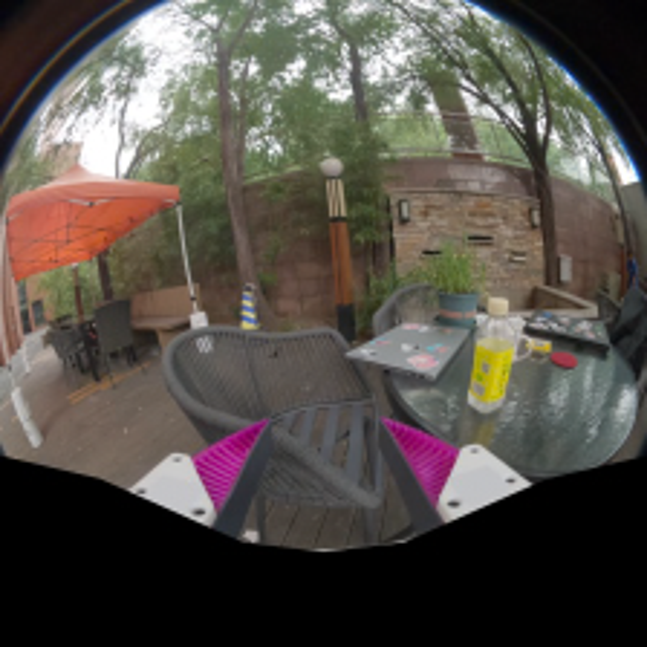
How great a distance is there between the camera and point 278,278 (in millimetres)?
3549

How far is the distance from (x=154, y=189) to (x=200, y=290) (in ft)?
6.229

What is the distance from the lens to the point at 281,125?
2658mm

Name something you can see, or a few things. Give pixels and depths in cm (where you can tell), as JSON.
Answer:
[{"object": "glossy glass table", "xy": [564, 414]}, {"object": "woven wicker chair", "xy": [275, 376], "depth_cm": 95.8}, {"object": "rough stone wall", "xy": [434, 218], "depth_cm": 304.1}, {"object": "clear plastic bottle", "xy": [495, 359]}]

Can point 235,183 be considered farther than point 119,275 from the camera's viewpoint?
No

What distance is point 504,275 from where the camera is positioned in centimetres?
293.1

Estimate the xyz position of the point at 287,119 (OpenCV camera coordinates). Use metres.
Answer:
(-0.524, -2.812, 2.619)

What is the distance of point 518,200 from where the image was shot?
2529mm

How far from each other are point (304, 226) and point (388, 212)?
1.168m

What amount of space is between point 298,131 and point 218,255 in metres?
2.057

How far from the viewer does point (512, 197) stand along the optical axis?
2553mm

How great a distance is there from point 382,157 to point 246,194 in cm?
196.2

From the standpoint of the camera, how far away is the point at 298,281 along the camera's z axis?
3.508 meters

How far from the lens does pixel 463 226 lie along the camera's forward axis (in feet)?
9.673

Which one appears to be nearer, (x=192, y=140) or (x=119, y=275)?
(x=192, y=140)

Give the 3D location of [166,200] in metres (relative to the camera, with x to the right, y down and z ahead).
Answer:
(-1.748, -1.334, 2.114)

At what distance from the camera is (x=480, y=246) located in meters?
2.941
